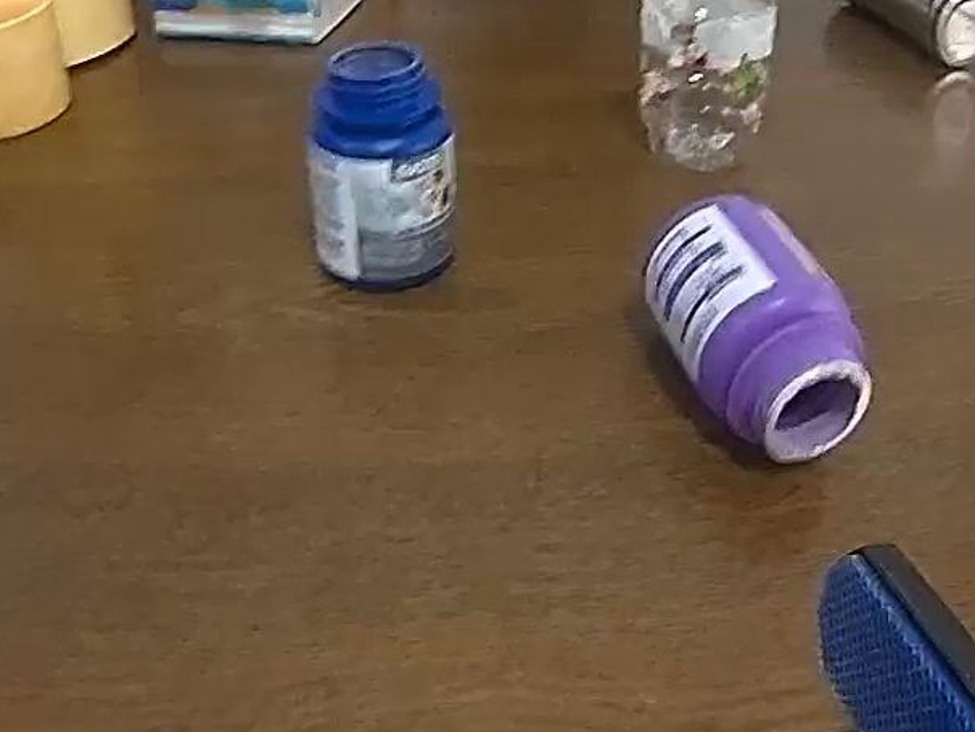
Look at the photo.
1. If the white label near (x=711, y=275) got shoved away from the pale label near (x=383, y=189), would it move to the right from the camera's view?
yes
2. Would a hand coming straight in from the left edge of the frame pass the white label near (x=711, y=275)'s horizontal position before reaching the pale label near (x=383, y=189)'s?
no
